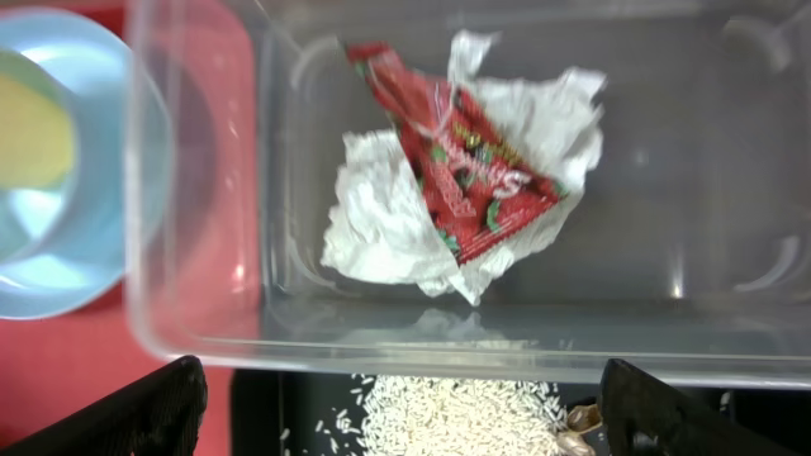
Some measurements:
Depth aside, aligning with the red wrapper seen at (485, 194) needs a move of 36 millimeters right and 10 millimeters up.
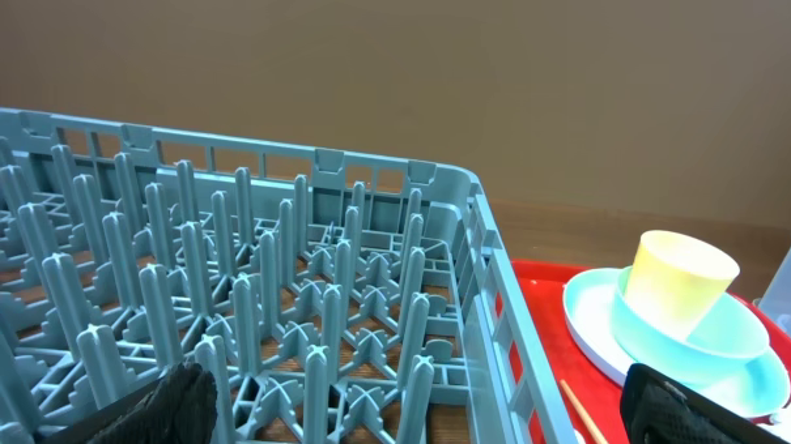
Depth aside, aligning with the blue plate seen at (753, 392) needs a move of 261 millimeters right and 181 millimeters down.
